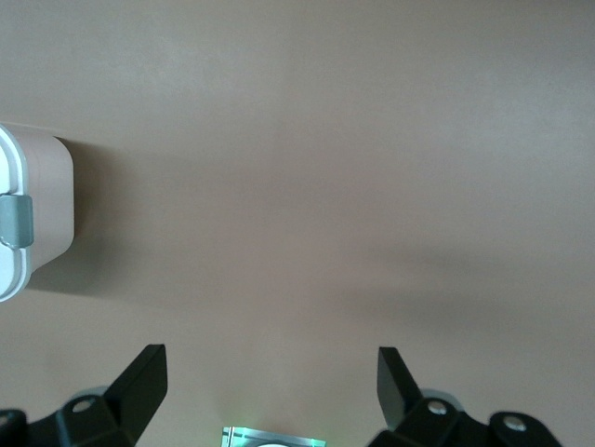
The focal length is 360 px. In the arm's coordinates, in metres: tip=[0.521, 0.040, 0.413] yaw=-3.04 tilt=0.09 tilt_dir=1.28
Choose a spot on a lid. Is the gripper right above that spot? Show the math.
Lid: pixel (15, 202)
Where the gripper would land: (299, 210)
Offset right in the image ≈ -0.326 m
Offset up in the image ≈ 0.037 m
Image right, in the arm's axes = (cos(yaw), sin(yaw)) = (cos(-3.04), sin(-3.04)) = (-0.995, -0.101)
Image up, in the arm's axes = (-sin(yaw), cos(yaw)) = (0.101, -0.995)
Move = offset right × image right + offset up × image up = -0.326 × (-0.995, -0.101) + 0.037 × (0.101, -0.995) = (0.328, -0.004) m
Goal = tip + move = (0.521, 0.040) + (0.328, -0.004) = (0.849, 0.036) m
Length of the move = √(0.328² + (-0.004)²) = 0.328 m
Lined up (within 0.02 m)? 0.328 ≥ 0.02, so no
